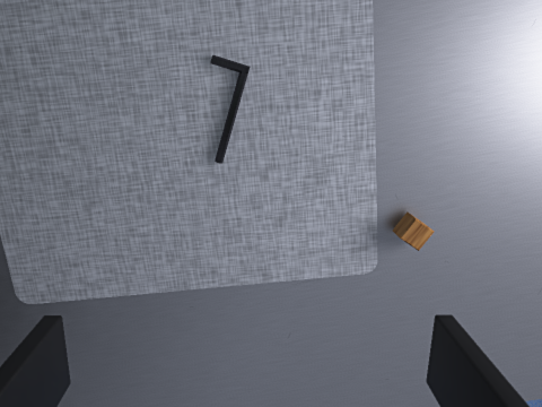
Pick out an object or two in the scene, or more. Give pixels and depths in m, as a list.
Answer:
- cube [412,231]: 0.377 m
- hex key [234,101]: 0.357 m

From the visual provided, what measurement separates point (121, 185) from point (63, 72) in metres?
0.101

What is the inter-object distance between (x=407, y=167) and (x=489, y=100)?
85 millimetres

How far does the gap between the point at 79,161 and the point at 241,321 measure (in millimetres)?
204

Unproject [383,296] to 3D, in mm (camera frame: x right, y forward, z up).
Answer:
(104, 416, -87)

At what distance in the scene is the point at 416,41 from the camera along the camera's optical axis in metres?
0.358

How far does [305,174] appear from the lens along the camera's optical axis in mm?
381

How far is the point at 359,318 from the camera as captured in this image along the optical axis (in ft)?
1.379

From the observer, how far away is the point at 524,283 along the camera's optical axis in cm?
41.9

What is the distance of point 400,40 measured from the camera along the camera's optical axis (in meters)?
0.357

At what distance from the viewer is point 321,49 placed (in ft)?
1.166

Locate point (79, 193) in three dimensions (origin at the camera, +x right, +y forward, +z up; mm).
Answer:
(-165, 376, 8)

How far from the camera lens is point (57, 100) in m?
0.355

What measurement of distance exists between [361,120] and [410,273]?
148mm

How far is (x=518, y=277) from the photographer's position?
417 mm
